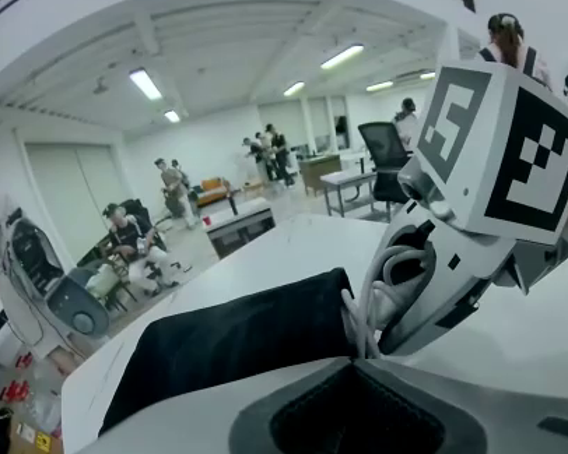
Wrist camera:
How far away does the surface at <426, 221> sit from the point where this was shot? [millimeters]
Its depth is about 127 millimeters.

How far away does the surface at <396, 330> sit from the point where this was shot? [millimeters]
Its depth is about 119 millimeters.

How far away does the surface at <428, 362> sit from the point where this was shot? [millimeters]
Its depth is about 148 millimeters.

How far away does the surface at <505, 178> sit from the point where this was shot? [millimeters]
Its depth is about 54 millimeters.

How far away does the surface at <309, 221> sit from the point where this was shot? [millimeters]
Its depth is about 566 millimeters.

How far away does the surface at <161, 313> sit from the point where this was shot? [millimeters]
Its depth is about 377 millimeters.

